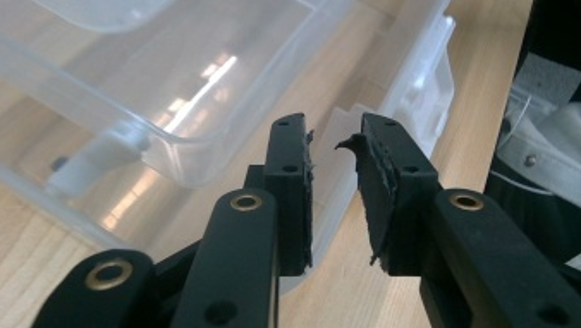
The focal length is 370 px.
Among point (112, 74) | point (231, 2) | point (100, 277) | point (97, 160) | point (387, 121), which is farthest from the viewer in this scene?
point (231, 2)

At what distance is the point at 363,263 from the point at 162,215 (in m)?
0.13

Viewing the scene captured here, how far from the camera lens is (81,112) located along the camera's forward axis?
24.6 centimetres

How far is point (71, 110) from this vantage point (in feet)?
0.81

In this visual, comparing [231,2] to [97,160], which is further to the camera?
[231,2]

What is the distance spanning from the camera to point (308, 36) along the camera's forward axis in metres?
0.32

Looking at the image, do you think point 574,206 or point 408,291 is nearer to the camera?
point 408,291

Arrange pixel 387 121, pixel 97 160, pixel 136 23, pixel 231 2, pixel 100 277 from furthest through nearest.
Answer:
1. pixel 231 2
2. pixel 136 23
3. pixel 97 160
4. pixel 387 121
5. pixel 100 277

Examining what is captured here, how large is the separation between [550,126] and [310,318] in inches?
10.85

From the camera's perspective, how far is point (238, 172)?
0.25m

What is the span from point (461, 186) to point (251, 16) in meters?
0.22

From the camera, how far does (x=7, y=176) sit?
8.84 inches

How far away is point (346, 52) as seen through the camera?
317 mm

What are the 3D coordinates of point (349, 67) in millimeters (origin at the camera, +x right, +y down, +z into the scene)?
(50, -81, 309)

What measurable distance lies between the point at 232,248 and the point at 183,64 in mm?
247

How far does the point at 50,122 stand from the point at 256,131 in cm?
13.2

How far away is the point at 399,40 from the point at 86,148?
0.27 metres

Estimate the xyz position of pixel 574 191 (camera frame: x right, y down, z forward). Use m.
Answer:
(0.200, 0.019, 0.253)

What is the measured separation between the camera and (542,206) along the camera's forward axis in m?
0.26

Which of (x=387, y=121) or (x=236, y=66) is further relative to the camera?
(x=236, y=66)

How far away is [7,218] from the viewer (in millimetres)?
213

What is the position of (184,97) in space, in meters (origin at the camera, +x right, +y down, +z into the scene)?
(-0.075, -0.048, 0.269)

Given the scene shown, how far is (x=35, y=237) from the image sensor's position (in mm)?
210
